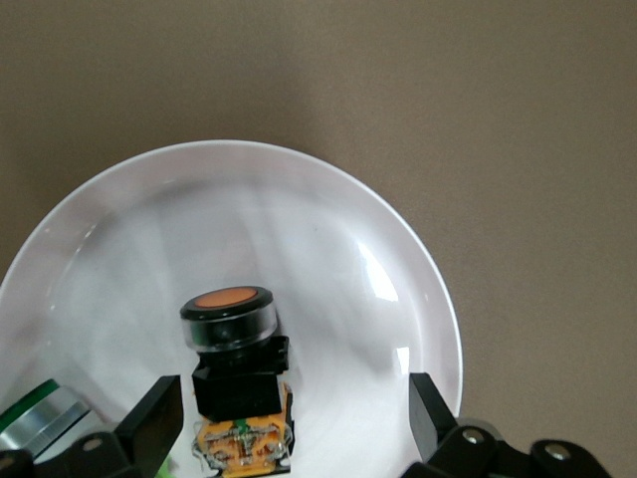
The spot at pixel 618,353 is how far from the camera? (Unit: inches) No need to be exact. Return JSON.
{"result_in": 7}
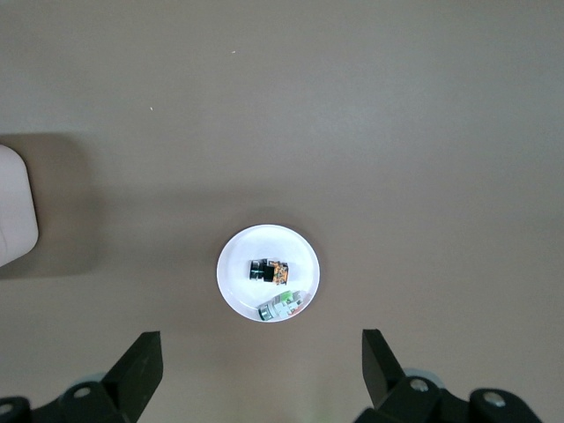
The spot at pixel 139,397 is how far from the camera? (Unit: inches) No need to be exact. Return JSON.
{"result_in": 5}
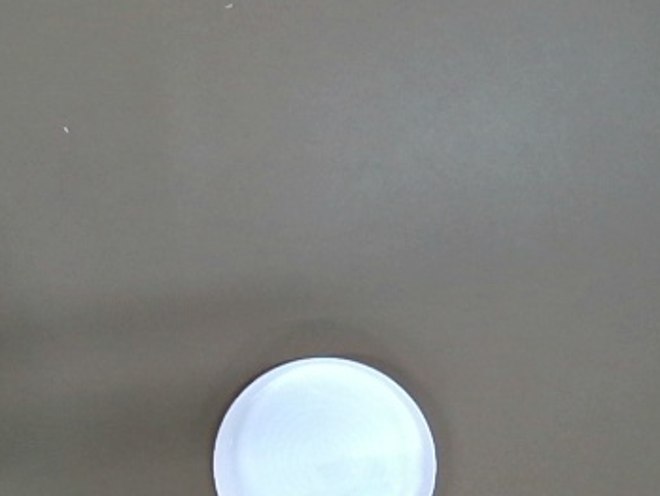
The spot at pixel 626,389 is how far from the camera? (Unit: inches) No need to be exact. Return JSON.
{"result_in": 24}
